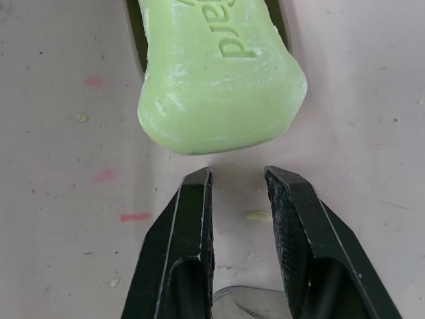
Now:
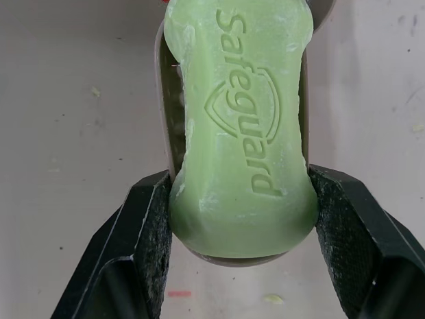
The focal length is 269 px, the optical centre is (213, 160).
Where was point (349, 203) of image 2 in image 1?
on the gripper
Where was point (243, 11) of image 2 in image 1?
out of view
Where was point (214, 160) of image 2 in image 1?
moved
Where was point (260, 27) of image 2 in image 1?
out of view
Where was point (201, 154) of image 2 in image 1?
moved
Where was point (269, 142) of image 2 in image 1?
moved
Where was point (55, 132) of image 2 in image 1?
out of view
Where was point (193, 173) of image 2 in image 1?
moved
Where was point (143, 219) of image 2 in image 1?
on the gripper
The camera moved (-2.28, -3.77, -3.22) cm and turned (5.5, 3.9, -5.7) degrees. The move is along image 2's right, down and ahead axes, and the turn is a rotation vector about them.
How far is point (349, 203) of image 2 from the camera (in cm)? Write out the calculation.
In image 1: it moves with the camera, so can't triangulate
Estimated depth ≈ 6.9 cm
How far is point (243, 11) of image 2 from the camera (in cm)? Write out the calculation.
In image 1: out of view, so can't triangulate
Estimated depth ≈ 8.2 cm
